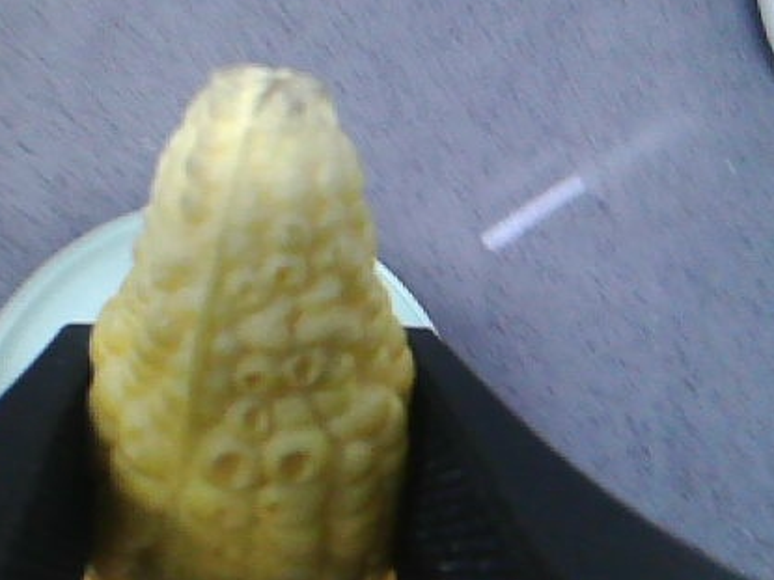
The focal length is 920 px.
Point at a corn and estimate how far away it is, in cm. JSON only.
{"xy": [248, 355], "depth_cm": 9.1}
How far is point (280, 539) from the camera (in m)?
0.095
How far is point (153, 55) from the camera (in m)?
0.427
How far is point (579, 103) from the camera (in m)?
0.479
